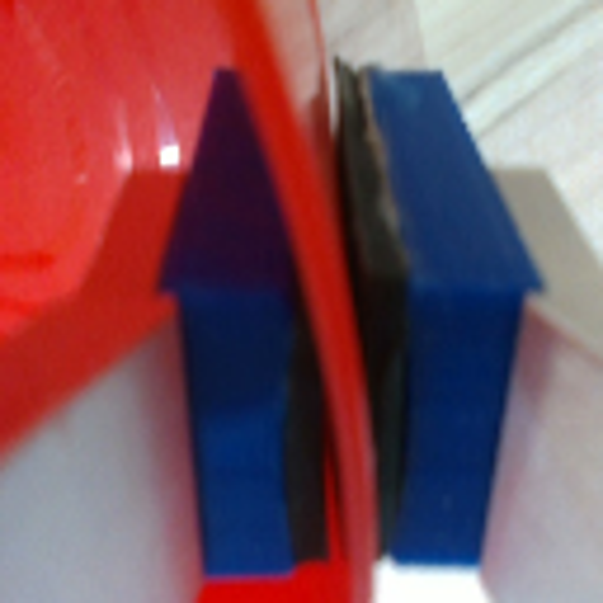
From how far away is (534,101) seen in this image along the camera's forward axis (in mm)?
196

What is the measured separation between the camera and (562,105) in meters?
0.195

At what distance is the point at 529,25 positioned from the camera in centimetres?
19.7

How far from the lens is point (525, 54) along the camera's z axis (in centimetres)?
19.6

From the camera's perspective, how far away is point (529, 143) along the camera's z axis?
195 mm

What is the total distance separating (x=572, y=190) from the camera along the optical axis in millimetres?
194

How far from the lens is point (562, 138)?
195 millimetres

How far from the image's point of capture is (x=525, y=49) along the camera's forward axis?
0.645 feet
